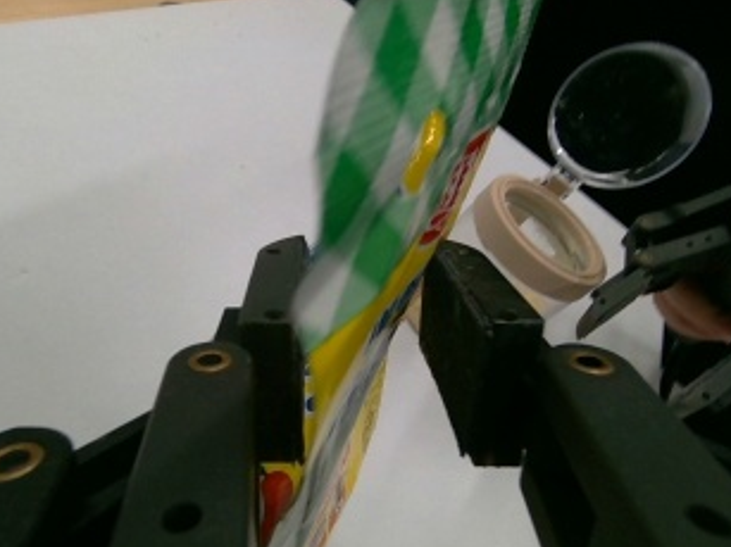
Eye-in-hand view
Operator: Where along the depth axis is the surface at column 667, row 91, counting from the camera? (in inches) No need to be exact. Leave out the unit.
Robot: 12
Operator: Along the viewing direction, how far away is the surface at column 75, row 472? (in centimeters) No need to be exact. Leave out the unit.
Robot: 6
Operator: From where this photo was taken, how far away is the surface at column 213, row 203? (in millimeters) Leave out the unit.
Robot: 304
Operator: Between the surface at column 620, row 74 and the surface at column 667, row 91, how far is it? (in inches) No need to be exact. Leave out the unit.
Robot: 1
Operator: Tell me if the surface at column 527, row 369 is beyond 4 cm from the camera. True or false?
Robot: true
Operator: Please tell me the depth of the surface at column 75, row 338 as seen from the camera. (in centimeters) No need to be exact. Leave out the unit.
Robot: 21
